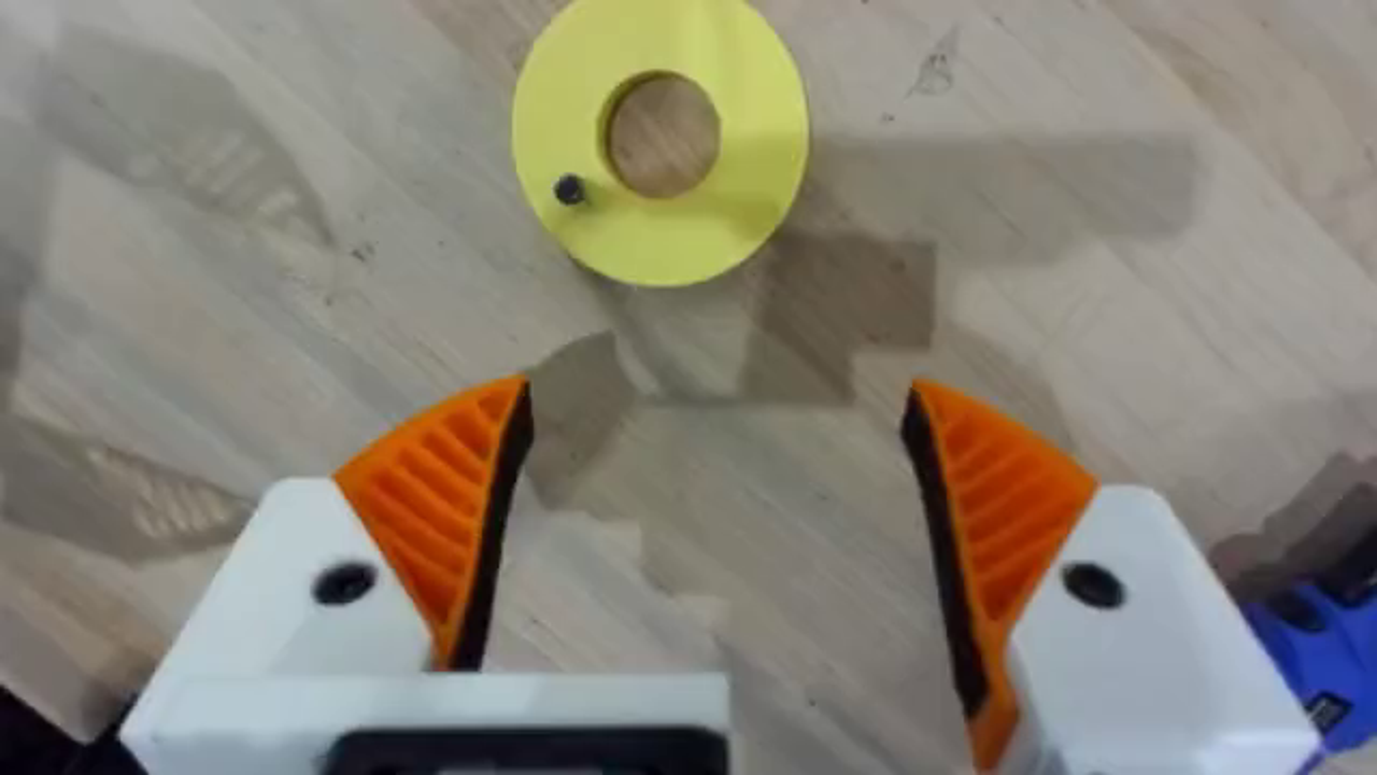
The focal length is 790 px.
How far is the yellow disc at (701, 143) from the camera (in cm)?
24.2
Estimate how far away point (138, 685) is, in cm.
30.9
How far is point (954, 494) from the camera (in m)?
0.174
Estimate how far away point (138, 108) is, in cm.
26.0
